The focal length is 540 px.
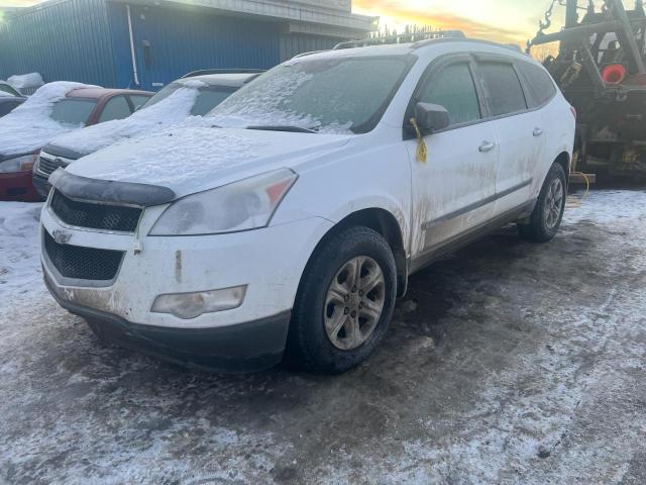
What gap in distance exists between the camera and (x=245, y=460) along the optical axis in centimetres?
229

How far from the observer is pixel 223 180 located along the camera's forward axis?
244cm

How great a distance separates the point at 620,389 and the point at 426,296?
1502mm

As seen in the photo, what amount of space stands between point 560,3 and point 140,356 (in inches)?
332

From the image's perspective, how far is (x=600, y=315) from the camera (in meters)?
3.61

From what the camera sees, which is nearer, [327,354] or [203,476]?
[203,476]

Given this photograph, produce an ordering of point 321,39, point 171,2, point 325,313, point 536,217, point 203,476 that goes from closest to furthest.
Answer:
point 203,476, point 325,313, point 536,217, point 171,2, point 321,39

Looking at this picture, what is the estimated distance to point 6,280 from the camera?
14.3 ft

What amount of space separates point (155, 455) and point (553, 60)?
851 centimetres

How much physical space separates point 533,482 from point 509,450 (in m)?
0.20

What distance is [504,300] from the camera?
3.92m

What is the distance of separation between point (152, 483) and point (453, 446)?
1.28m

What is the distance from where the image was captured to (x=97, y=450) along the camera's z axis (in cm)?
236

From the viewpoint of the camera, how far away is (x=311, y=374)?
2.93 metres

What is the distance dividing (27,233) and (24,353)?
249 centimetres

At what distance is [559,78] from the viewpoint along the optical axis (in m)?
8.26

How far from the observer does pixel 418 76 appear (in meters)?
3.37

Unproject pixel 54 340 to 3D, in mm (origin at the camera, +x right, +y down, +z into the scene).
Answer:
(-1707, 618, 3398)

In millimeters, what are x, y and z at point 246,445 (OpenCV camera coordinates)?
(-339, 900, 2383)

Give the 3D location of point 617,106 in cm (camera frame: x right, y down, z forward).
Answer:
(411, -190, 748)

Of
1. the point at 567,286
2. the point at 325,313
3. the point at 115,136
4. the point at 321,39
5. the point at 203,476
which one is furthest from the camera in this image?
the point at 321,39

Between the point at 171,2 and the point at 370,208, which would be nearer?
the point at 370,208

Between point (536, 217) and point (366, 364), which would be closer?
point (366, 364)
